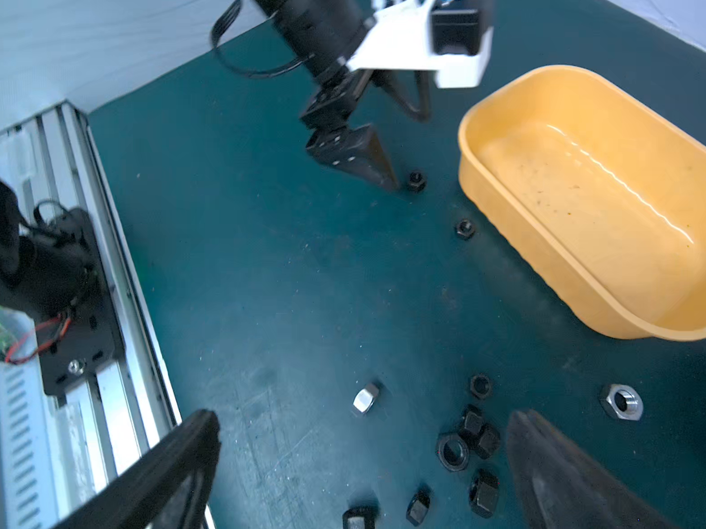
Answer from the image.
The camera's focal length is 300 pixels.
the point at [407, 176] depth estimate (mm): 357
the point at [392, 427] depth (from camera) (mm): 257
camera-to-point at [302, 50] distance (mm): 223
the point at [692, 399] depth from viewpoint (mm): 245
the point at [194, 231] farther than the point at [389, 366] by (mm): 77
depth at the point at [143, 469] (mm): 71
